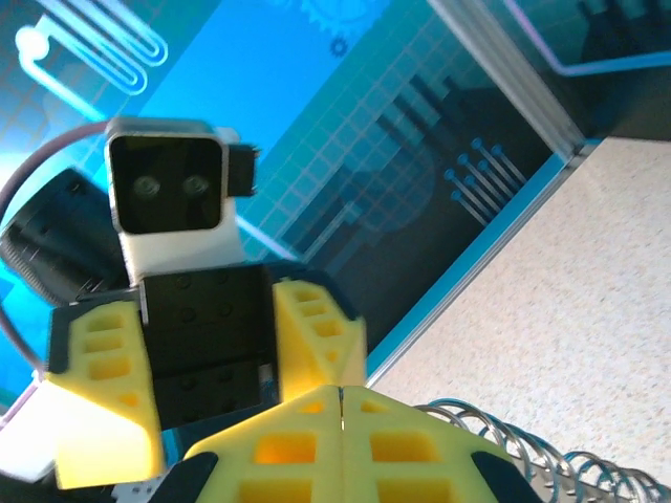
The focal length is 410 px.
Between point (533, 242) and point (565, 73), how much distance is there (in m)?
0.27

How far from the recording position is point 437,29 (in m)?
0.67

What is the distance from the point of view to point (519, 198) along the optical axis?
79.5 centimetres

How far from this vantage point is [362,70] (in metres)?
0.67

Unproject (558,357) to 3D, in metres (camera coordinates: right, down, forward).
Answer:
(0.281, 0.130, 0.517)

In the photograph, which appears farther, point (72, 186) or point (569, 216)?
point (569, 216)

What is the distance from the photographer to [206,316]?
7.11 inches

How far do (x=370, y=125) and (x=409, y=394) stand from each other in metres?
0.46

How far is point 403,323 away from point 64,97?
0.70 metres

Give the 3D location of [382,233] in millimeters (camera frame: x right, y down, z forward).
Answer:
(85, -43, 778)

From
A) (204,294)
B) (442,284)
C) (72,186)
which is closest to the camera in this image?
(204,294)

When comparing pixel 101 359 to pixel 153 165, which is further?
pixel 153 165

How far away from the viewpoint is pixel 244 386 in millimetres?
189

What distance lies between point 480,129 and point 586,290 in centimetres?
35.0

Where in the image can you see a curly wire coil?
(523, 445)

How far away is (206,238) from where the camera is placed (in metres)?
0.18

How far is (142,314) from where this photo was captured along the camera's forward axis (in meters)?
0.17

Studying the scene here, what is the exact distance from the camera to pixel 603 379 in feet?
1.50
